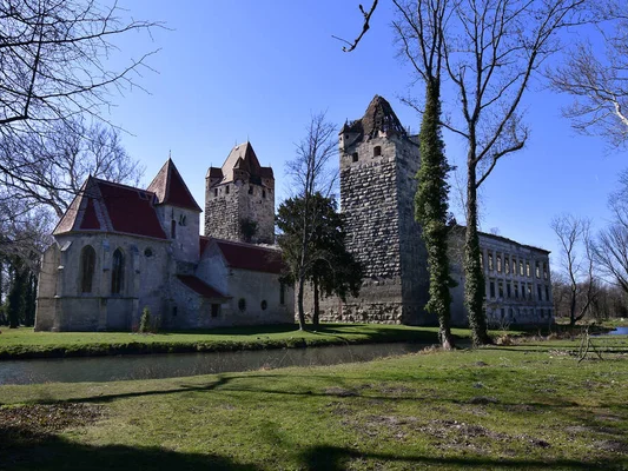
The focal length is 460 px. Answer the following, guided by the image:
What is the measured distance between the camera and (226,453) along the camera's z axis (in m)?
4.57

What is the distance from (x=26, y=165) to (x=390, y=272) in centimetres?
3141

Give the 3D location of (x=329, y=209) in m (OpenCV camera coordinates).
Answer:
(1.10, -1.90, 32.94)

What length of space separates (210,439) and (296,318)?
37367mm

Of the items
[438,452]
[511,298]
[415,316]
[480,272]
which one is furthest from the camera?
[511,298]

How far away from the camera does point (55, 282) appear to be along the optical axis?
29.7m

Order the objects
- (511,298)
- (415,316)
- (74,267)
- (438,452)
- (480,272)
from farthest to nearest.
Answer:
1. (511,298)
2. (415,316)
3. (74,267)
4. (480,272)
5. (438,452)

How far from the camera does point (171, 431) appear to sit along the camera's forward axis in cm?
538

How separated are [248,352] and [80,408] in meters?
13.6

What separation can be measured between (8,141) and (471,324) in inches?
624

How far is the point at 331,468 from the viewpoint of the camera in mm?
4177

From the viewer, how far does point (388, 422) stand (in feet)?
18.5

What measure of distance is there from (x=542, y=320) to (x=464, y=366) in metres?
48.4

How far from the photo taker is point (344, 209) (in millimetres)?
38229

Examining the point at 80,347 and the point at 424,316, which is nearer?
the point at 80,347

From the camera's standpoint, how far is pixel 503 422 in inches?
219

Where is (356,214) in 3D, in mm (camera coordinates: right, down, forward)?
(3431, -1669, 37232)

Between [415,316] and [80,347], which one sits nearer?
[80,347]

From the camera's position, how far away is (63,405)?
6.84m

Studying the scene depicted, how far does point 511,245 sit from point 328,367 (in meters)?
45.6

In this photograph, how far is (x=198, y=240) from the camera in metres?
36.6

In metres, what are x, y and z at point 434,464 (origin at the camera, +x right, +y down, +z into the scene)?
(1.09, 2.08, 4.18)

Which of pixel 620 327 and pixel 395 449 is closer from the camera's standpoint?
pixel 395 449
